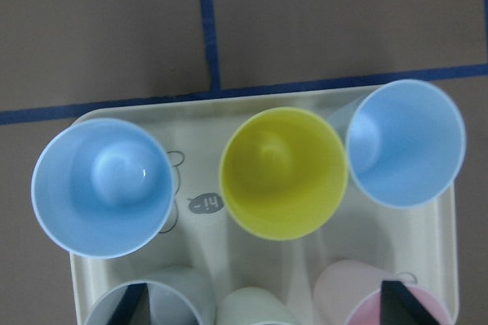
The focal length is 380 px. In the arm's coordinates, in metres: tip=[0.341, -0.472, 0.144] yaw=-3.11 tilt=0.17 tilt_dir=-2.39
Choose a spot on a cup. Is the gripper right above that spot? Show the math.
Cup: at (284, 175)
Where the gripper would land: (228, 227)
Error right in the image ≈ 0.042 m
Error up in the image ≈ 0.040 m
Image right, in the arm's axes = (cos(yaw), sin(yaw)) = (cos(-3.11), sin(-3.11)) = (-1.000, -0.032)
Image up, in the arm's axes = (-sin(yaw), cos(yaw)) = (0.032, -1.000)
Move = error right × image right + error up × image up = 0.042 × (-1.000, -0.032) + 0.040 × (0.032, -1.000) = (-0.041, -0.041) m
Target = tip + move = (0.341, -0.472) + (-0.041, -0.041) = (0.300, -0.513) m
Length of the move = √((-0.041)² + (-0.041)²) = 0.058 m
Lined up (within 0.02 m)? 0.058 ≥ 0.02, so no
